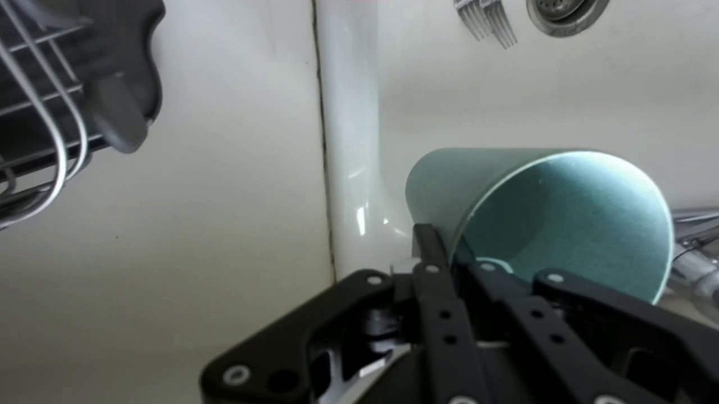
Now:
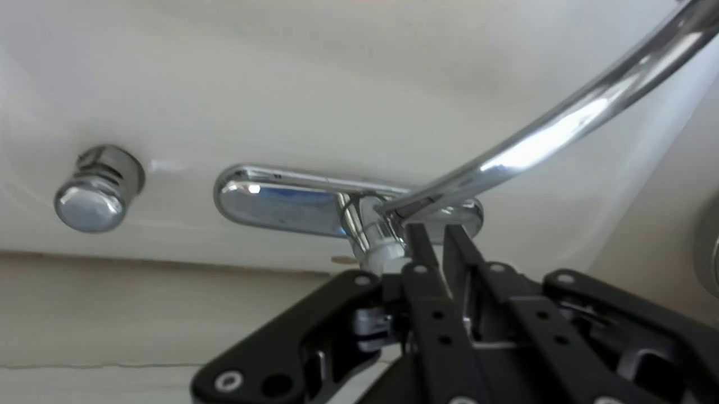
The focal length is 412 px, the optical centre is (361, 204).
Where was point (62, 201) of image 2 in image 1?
hidden
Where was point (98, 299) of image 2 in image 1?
hidden
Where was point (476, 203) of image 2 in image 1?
out of view
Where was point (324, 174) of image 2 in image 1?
hidden
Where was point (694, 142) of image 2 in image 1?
out of view
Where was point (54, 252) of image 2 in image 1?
hidden
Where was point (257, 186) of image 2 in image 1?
hidden
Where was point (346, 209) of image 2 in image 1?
hidden
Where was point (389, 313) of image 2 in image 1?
on the gripper
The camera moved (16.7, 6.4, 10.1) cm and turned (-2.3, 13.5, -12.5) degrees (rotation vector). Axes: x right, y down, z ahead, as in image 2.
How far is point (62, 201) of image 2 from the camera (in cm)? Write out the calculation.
Same point in image 1: hidden, so can't triangulate
Estimated depth ≈ 26.1 cm
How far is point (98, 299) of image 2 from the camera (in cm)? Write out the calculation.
Same point in image 1: hidden, so can't triangulate
Estimated depth ≈ 33.0 cm
